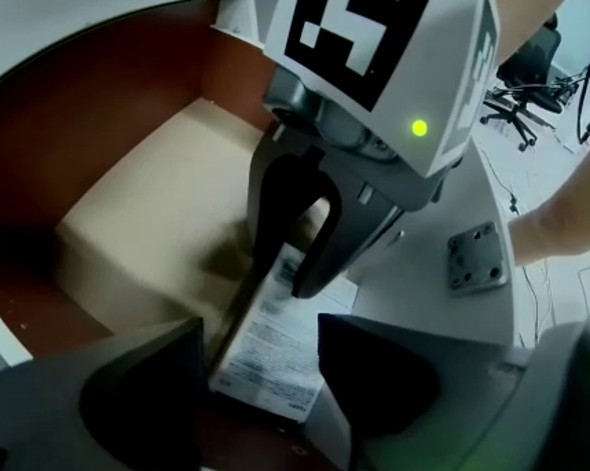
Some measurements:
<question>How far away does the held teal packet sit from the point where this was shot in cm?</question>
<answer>No held teal packet in view.</answer>
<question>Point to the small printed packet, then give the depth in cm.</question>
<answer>column 271, row 352, 15.9 cm</answer>
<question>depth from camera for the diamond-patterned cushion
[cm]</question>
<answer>Not found.</answer>
